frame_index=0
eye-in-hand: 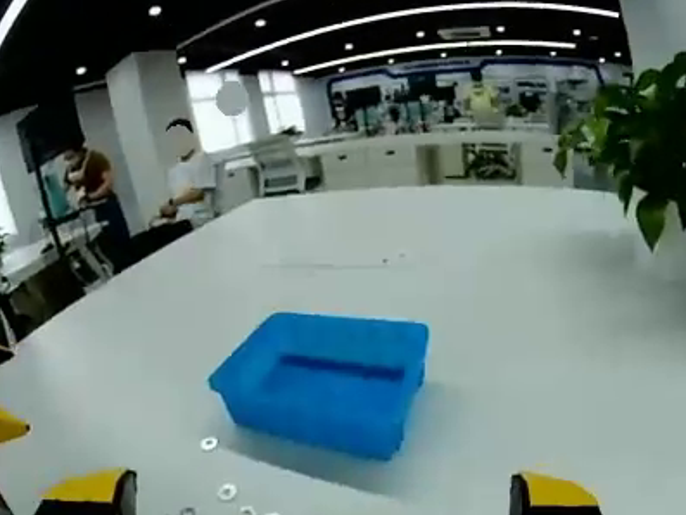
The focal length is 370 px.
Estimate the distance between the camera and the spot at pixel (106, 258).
6.7 ft
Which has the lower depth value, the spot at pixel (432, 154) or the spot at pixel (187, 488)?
the spot at pixel (187, 488)
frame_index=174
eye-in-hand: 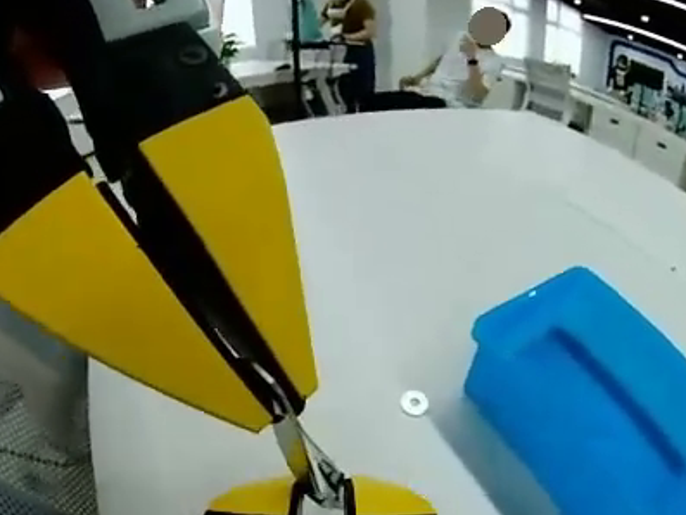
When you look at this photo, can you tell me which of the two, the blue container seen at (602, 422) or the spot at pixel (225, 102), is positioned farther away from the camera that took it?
the blue container seen at (602, 422)
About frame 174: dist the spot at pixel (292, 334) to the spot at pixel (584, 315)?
0.8 ft
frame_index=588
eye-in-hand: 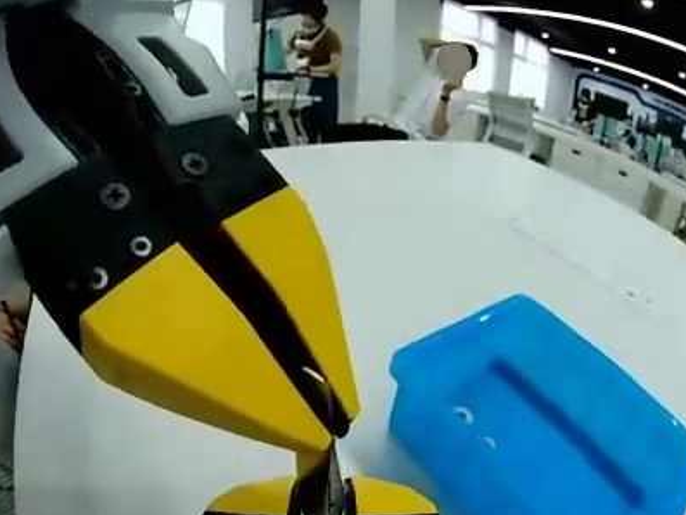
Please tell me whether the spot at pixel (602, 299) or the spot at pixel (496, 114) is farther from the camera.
the spot at pixel (496, 114)
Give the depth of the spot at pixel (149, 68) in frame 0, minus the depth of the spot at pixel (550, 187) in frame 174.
9.0 ft
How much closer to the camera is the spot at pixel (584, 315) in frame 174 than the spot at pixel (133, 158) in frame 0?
10.8 ft
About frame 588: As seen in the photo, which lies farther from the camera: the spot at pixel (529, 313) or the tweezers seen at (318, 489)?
the spot at pixel (529, 313)
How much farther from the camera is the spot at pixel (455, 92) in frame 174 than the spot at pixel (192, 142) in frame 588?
6.1 ft
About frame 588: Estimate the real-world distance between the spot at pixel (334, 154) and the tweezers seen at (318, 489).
2.3 ft
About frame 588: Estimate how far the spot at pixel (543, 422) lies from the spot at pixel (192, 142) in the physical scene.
0.8 ft
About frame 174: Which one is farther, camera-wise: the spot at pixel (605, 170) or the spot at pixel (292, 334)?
the spot at pixel (605, 170)
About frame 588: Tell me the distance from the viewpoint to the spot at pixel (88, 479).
0.4 ft
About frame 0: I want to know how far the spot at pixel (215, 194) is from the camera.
7.3 ft
